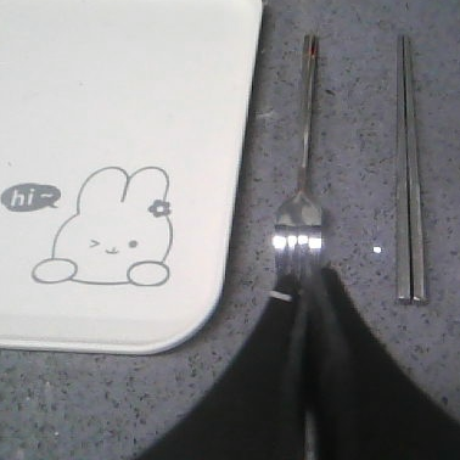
**Need the left-right offset of the tray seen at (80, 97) wrt the fingertips. Use millimetres.**
138 left

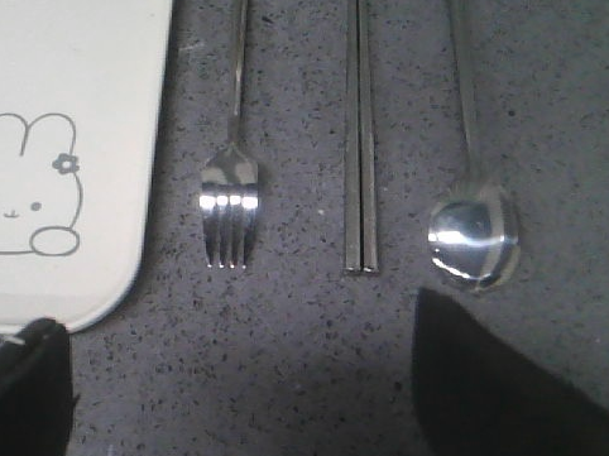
**Need the left-right offset of the spoon wrt the fingertips. Use millimetres.**
97 right

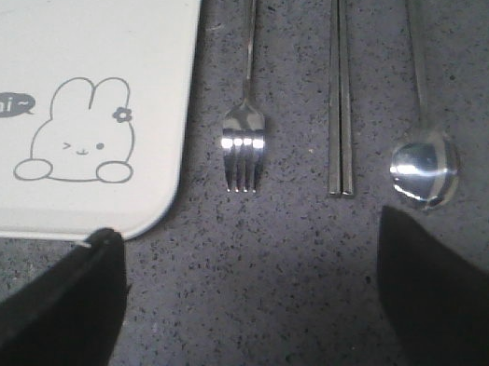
**Need the left-right offset of the spoon wrt the fingertips. Use millimetres.**
98 right

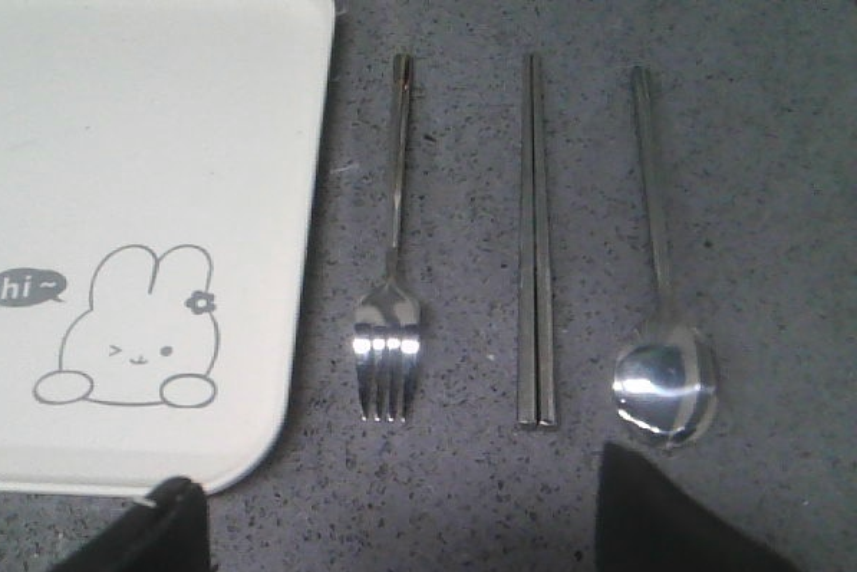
**Need the left-right offset of the fork wrt the fingertips. Use millimetres.**
7 left

